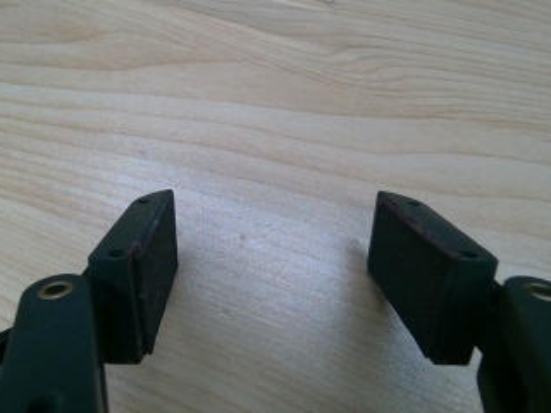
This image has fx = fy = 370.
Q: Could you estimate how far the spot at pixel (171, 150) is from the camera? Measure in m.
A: 0.126 m
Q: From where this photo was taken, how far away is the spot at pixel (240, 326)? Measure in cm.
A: 10.0 cm
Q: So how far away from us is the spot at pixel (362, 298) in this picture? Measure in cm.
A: 10.6 cm
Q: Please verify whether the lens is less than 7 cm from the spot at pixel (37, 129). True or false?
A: false
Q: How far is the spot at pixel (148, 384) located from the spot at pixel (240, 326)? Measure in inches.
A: 1.1 in
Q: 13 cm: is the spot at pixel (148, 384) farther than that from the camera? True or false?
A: false
